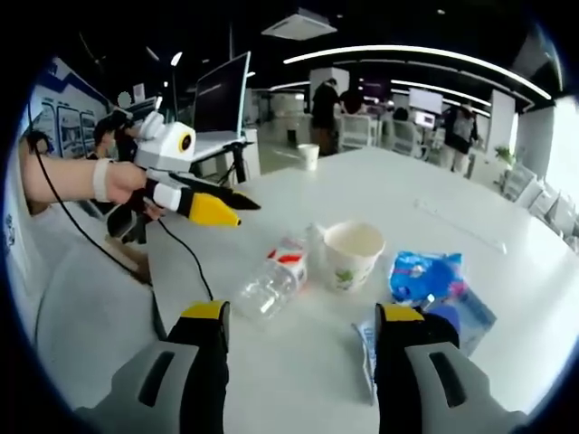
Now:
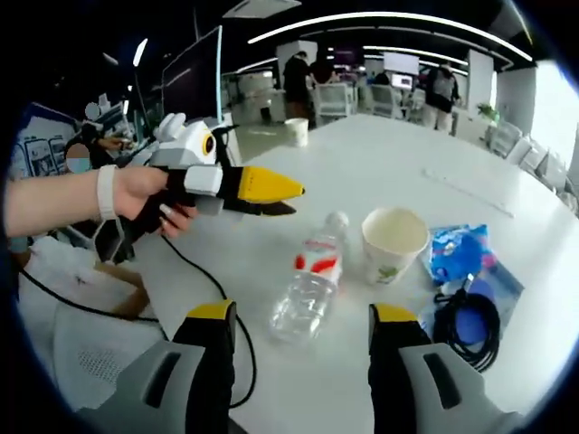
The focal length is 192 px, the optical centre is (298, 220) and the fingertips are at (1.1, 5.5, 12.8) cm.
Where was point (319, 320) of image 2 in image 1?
[276, 302]
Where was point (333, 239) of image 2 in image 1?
[303, 241]
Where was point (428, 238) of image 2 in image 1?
[383, 248]
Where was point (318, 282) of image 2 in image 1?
[281, 270]
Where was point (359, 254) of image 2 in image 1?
[325, 260]
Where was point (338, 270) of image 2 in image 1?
[301, 266]
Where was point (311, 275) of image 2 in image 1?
[276, 263]
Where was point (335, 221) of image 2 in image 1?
[314, 231]
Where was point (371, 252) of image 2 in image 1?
[328, 253]
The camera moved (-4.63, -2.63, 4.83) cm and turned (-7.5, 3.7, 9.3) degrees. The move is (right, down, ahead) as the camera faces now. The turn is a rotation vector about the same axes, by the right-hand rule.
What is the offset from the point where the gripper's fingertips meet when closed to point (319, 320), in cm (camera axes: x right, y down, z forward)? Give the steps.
Match in image 1: (276, 302)
Lens distortion: too large to triangulate
Depth ≈ 15.9 cm
Right of the camera ≈ 2.0 cm
Down from the camera ≈ 9.2 cm
From the fingertips = (right, down, depth) - fingertips = (2.0, 9.2, 15.9) - (1.1, 5.5, 12.8) = (0.9, 3.7, 3.1) cm
Would closing now pinch that exact spot? no
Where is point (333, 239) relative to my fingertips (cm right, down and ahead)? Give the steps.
Match in image 1: (303, 241)
Lens distortion: small
With the camera's turn undone = (303, 241) rotated by (7.5, -3.7, -9.3) degrees = (292, 216)
Parallax in x = 292 - 333 = -41 px
Pixels from centre = 292 - 298 = -6 px
Depth = (focal length × move right - pixels from centre × move ahead) / parallax = (192 × (-4.63) - (-6) × 4.83) / (-41) = (-888.96 - (-28.98)) / (-41) = -859.98 / (-41) = 21.0 cm
Right of the camera = (x - centre x) × depth / focal length = (333 - 298) × 21.0 / 192 = 3.8 cm
Down from the camera = (y - centre y) × depth / focal length = (239 - 220) × 21.0 / 192 = 2.1 cm
From the fingertips = (right, down, depth) - fingertips = (3.8, 2.1, 21.0) - (1.1, 5.5, 12.8) = (2.7, -3.4, 8.2) cm
Would closing now pinch that exact spot? no
